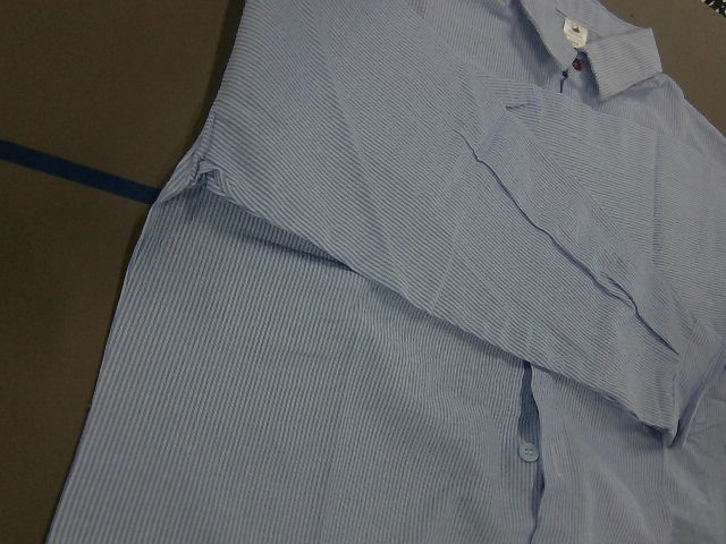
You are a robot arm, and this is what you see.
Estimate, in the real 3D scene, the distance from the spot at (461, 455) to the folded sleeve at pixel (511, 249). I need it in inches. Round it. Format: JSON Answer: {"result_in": 6}
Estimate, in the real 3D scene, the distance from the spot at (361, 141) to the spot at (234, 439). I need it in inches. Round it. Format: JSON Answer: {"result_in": 8}
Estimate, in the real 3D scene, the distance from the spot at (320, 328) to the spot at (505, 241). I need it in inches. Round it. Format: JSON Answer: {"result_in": 6}
